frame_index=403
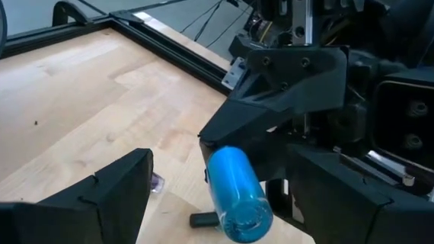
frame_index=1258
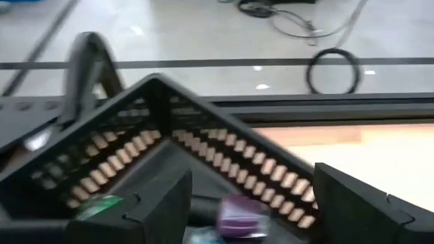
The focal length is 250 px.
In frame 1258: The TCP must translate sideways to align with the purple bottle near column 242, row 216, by 2 millimeters left.
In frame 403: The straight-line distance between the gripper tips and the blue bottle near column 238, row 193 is 30 millimeters.
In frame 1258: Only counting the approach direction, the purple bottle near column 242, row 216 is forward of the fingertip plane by 20 millimeters.
